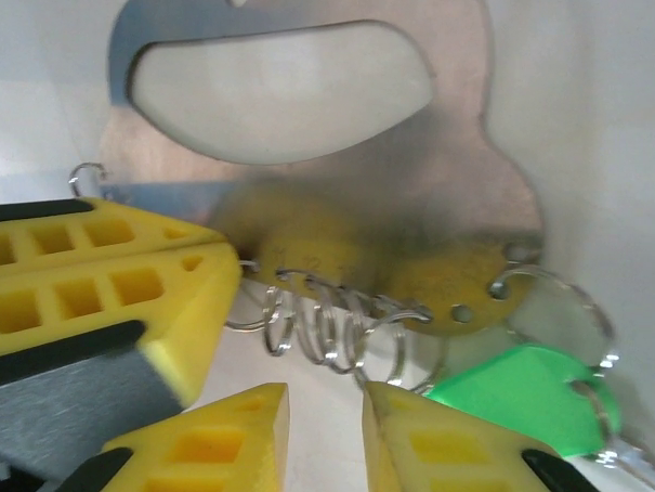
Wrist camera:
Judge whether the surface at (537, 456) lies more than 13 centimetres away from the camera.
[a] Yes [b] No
b
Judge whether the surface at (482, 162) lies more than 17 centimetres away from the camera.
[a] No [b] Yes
a
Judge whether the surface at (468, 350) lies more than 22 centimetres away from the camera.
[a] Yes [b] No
b
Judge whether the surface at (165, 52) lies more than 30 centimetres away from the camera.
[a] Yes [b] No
b
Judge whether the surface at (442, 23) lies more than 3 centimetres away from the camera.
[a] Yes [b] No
a
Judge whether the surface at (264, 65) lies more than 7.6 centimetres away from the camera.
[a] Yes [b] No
a
